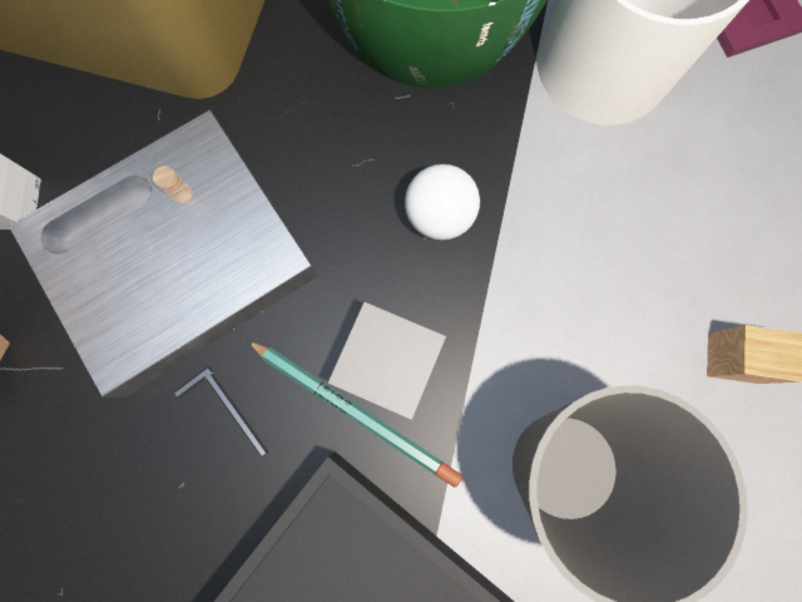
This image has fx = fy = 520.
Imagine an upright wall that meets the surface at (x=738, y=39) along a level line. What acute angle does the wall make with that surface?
89°
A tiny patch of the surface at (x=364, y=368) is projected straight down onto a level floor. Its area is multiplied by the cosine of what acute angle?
0°
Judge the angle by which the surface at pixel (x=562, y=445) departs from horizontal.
0°
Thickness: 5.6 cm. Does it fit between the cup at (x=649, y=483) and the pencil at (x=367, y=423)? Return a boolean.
false
